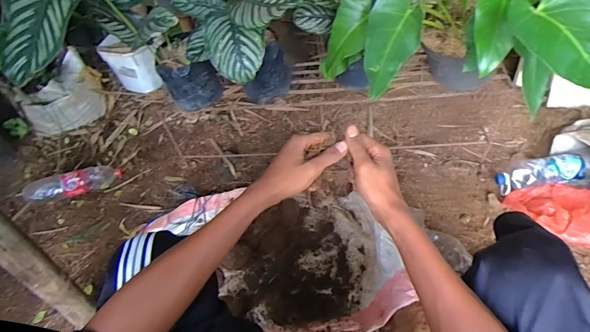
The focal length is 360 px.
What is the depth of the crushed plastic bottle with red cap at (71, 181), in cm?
126.6
